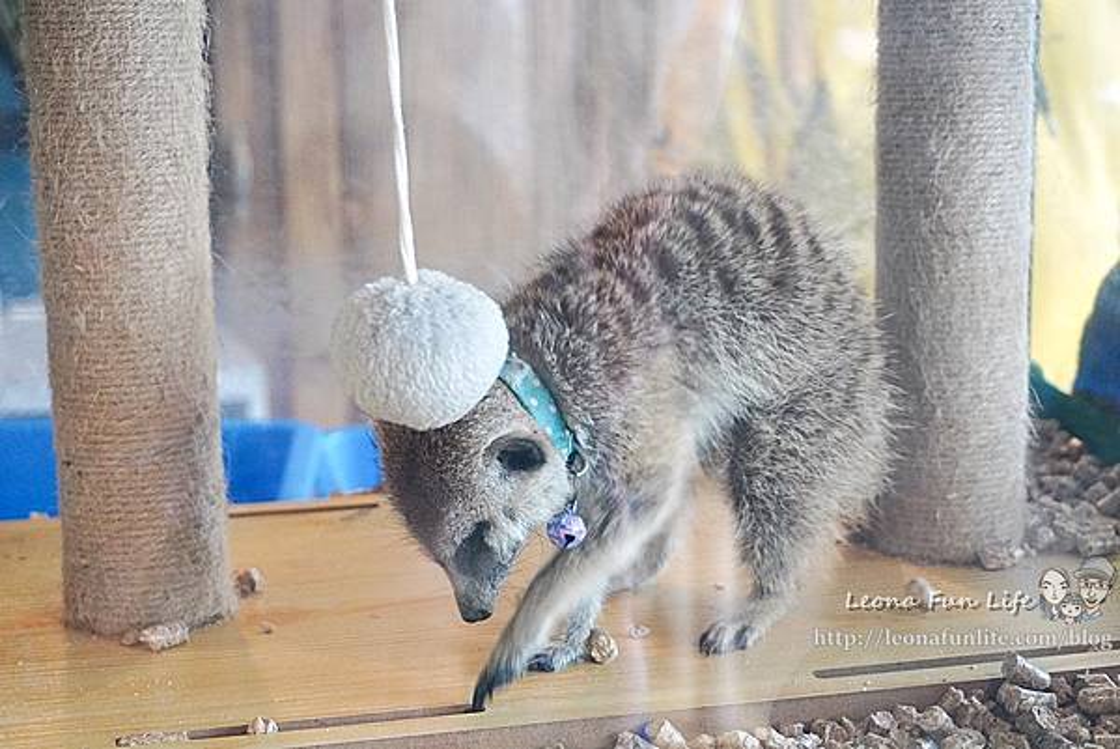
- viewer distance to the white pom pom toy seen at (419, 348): 69 centimetres
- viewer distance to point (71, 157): 85 centimetres
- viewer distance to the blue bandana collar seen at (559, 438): 77 centimetres
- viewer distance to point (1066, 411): 87 centimetres
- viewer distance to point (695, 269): 81 centimetres
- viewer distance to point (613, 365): 78 centimetres
